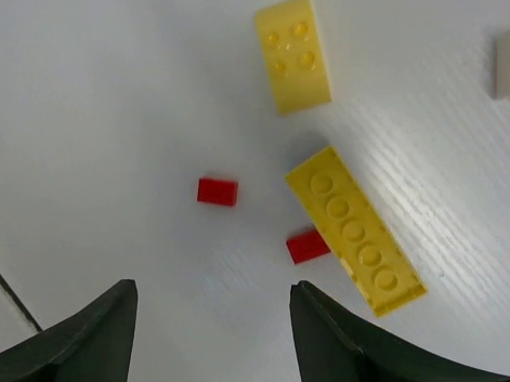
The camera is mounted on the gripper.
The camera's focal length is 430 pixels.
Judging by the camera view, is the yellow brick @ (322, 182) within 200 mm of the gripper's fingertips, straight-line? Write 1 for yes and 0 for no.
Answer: 1
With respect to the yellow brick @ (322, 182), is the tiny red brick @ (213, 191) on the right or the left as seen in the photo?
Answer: left
